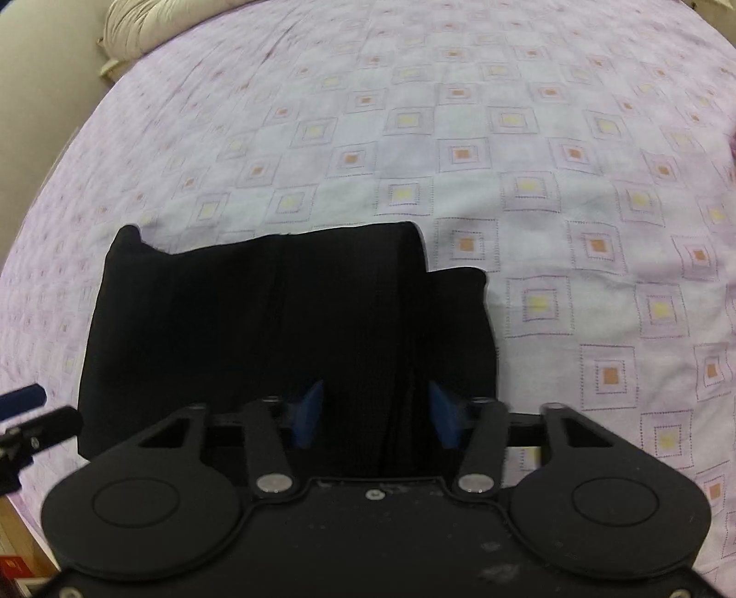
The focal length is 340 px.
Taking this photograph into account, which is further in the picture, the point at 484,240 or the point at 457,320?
the point at 484,240

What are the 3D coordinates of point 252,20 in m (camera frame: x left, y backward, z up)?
(0.253, -0.495, 0.581)

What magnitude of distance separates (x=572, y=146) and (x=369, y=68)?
0.230 meters

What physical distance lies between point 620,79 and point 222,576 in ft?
1.445

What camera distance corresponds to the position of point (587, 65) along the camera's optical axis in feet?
0.826

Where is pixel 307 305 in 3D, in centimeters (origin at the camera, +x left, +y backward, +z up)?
(3.6, -17.8, -0.1)

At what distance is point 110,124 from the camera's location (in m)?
0.489

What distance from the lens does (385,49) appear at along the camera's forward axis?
12.76 inches

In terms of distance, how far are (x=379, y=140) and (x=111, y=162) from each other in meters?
0.456

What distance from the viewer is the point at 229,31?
0.501m

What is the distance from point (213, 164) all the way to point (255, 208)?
0.328 ft

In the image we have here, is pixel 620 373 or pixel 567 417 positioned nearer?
pixel 567 417

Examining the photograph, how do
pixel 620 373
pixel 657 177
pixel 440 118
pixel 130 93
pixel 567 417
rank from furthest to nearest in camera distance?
pixel 130 93, pixel 440 118, pixel 657 177, pixel 620 373, pixel 567 417

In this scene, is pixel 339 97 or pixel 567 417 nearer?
pixel 567 417

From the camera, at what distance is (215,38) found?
1.653ft

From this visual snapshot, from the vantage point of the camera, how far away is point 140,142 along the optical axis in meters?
0.385

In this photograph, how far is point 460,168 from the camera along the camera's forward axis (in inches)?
9.14

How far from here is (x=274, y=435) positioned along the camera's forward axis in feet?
0.245

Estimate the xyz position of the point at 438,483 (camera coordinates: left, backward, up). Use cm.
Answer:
(-1.2, -5.8, -3.4)

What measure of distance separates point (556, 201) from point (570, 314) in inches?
3.19

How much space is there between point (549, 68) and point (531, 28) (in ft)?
0.386

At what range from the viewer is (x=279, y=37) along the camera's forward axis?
41.0cm

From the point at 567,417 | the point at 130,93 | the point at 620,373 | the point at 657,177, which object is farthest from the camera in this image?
the point at 130,93
